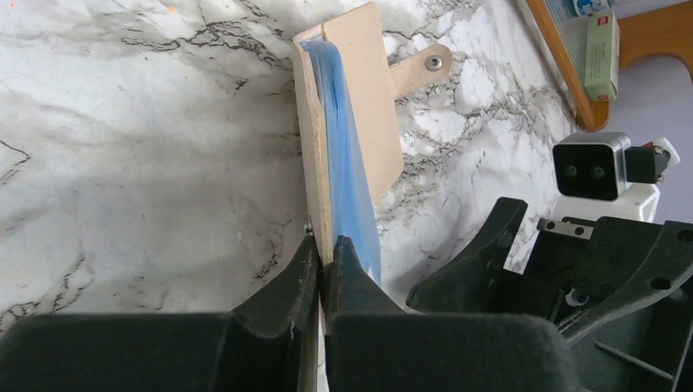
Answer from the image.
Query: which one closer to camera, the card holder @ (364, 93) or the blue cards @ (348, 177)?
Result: blue cards
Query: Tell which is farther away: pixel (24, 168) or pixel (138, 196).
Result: pixel (138, 196)
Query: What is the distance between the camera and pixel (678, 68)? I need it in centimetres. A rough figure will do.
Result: 56
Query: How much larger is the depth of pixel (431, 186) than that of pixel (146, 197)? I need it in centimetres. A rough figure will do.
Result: 14
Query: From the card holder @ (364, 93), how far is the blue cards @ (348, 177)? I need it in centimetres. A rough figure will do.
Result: 9
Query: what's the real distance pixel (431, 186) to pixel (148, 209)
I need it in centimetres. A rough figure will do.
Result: 20
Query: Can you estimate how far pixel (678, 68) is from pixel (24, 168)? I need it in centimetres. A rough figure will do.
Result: 75
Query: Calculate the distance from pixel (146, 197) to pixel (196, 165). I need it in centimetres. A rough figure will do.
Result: 2
